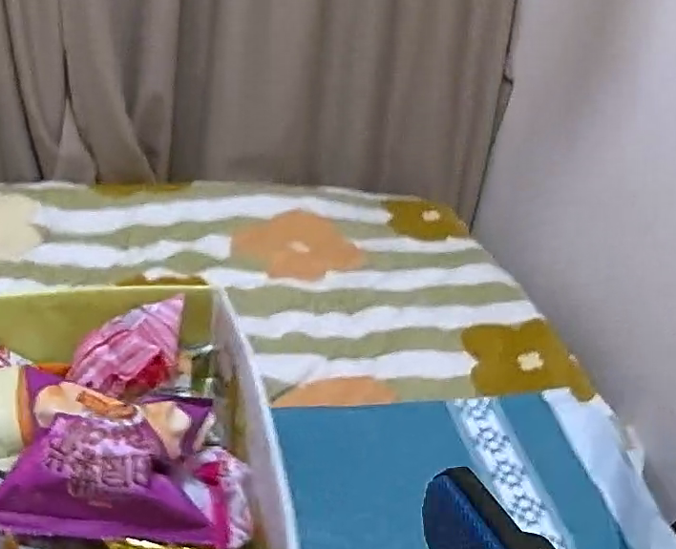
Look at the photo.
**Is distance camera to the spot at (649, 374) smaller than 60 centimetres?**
no

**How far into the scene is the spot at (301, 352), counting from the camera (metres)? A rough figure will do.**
I'd estimate 1.04 metres.

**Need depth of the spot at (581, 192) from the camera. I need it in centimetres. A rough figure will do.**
Its depth is about 133 centimetres.

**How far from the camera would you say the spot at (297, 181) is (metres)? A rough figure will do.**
Looks like 1.63 metres.

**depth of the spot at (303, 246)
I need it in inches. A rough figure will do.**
53 inches, roughly.

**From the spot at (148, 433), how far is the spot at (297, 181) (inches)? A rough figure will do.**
I'd say 53 inches.

